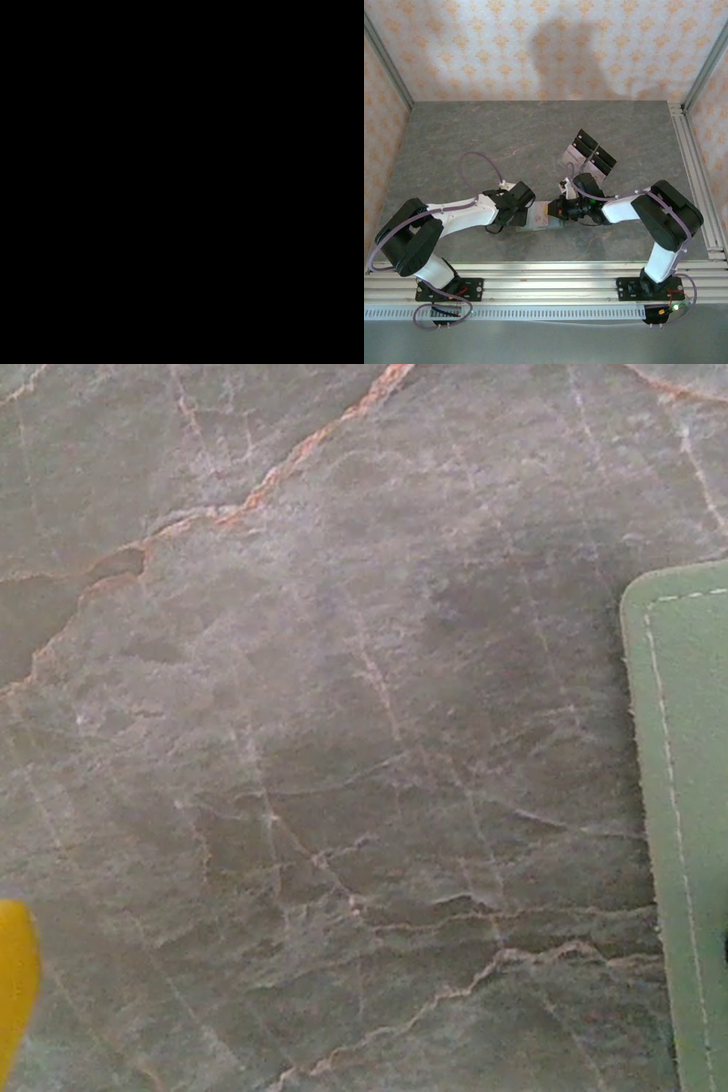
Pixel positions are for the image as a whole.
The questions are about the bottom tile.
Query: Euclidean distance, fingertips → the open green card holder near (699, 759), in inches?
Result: 2 inches
